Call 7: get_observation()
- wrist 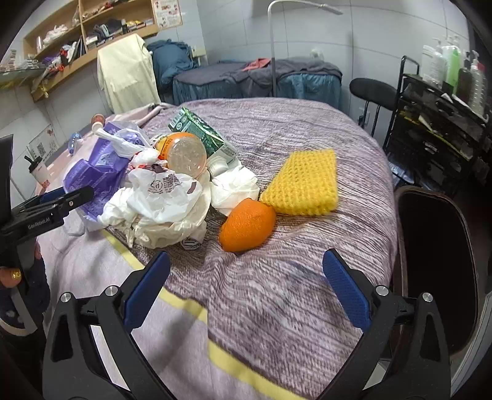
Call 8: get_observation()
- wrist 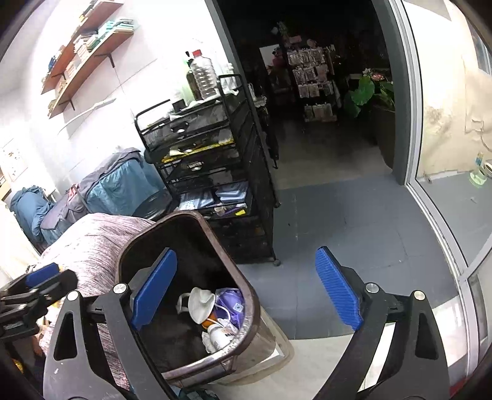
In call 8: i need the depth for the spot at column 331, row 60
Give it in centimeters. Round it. 181 centimetres
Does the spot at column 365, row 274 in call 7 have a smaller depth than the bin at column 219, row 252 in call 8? Yes
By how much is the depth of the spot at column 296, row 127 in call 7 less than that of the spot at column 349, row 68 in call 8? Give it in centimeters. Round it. 163 centimetres
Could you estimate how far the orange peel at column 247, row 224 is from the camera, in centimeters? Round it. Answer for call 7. 19 centimetres
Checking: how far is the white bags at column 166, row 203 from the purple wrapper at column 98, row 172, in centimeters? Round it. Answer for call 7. 11 centimetres
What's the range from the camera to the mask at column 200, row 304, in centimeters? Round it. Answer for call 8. 43 centimetres
